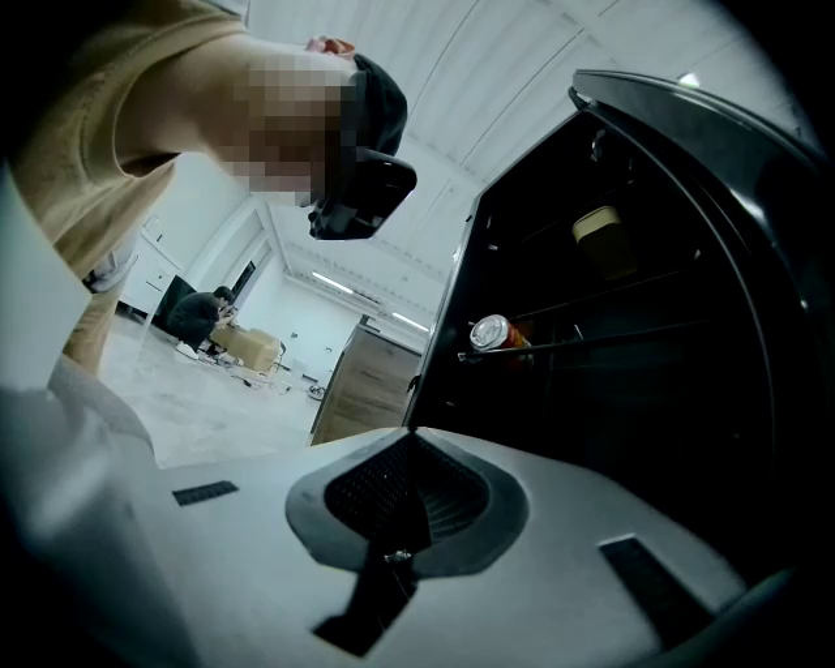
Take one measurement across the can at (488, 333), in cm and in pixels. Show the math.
Actual size ≈ 7.0 cm
Endpoints: (469, 335), (519, 330)
Size in pixels = √((519 − 469)² + (335 − 330)²) = 50 px
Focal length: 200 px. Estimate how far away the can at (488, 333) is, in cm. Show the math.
Depth = focal length × actual size ÷ size in pixels = 200 × 7.0 ÷ 50 = 28.0 cm
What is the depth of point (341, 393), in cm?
71.3
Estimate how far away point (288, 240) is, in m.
2.243
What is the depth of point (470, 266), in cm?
35.1
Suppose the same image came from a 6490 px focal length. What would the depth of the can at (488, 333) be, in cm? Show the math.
Depth = focal length × actual size ÷ size in pixels = 6490 × 7.0 ÷ 50 = 908.6 cm
